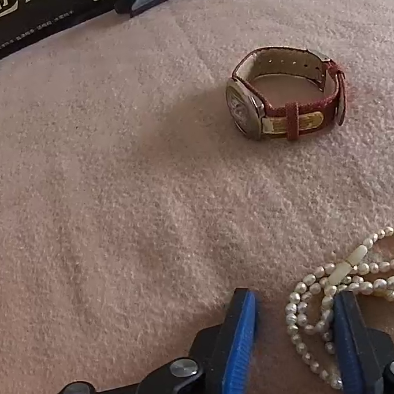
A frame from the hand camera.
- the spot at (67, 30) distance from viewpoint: 11.5 inches
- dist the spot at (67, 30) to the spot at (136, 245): 9.9 inches
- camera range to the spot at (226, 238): 5.3 inches
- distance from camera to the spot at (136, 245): 5.6 inches
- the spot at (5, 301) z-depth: 5.5 inches
